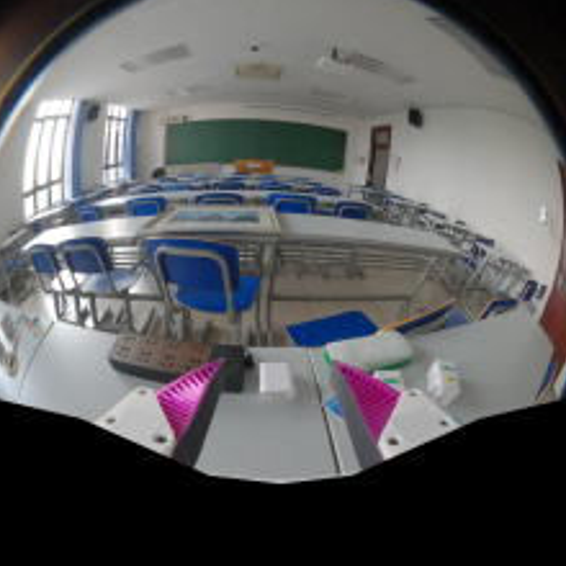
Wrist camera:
- I'd like the distance from the camera to pixel [194, 315]. Reply in plain English.
- As far as I can tell, pixel [194, 315] is 1.52 meters from the camera.
- How far from the camera would you say pixel [186, 266] is? Reply in plain English.
- The depth of pixel [186, 266] is 0.76 meters.
- how far away is pixel [124, 299] from the camera in this shot
Reply in plain English.
- Seen from the camera, pixel [124, 299] lies at a depth of 1.02 meters.
- From where this photo was taken, how far away is pixel [245, 104]? Reply in plain English.
- From where the picture was taken, pixel [245, 104] is about 4.88 meters away.
- At what distance from the camera does pixel [240, 135] appear? Reply in plain English.
- In this image, the depth of pixel [240, 135] is roughly 5.32 meters.
- pixel [430, 129] vs pixel [392, 402], which is further away
Reply in plain English.
- Of pixel [430, 129] and pixel [392, 402], the one sitting further away is pixel [430, 129].
- Quick check: how far is pixel [240, 135] from pixel [186, 266]? Reply in plain English.
- Measured point to point, pixel [240, 135] and pixel [186, 266] are 6.22 meters apart.
- How far from pixel [194, 315] is pixel [430, 129]? Reply in plain English.
- The distance separating pixel [430, 129] and pixel [194, 315] is roughly 5.17 meters.
